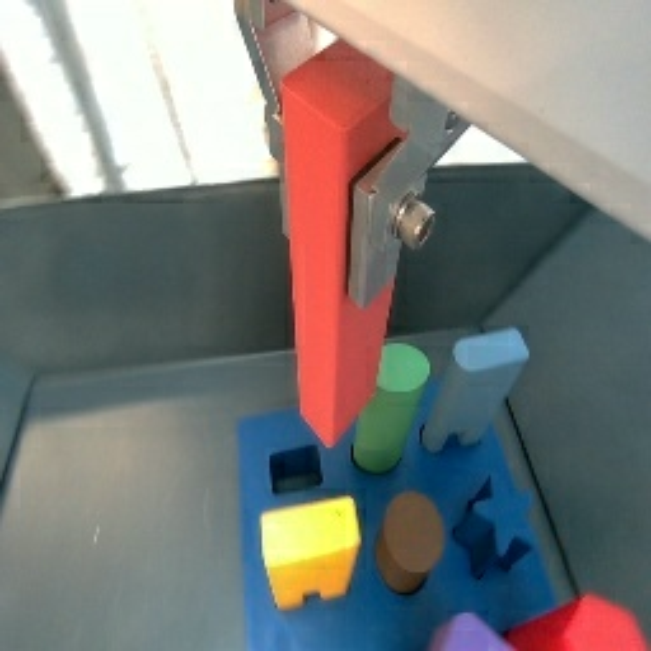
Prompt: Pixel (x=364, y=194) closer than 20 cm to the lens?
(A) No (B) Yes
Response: B

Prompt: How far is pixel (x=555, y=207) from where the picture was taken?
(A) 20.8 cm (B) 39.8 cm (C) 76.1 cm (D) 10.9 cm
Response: B

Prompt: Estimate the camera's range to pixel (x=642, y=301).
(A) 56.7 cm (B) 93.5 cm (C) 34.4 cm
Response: C

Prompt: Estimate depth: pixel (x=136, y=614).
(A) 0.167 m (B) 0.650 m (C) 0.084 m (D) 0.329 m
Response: D

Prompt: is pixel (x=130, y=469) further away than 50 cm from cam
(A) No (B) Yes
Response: A

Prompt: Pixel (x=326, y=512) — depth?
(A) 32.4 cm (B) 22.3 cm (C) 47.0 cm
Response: B

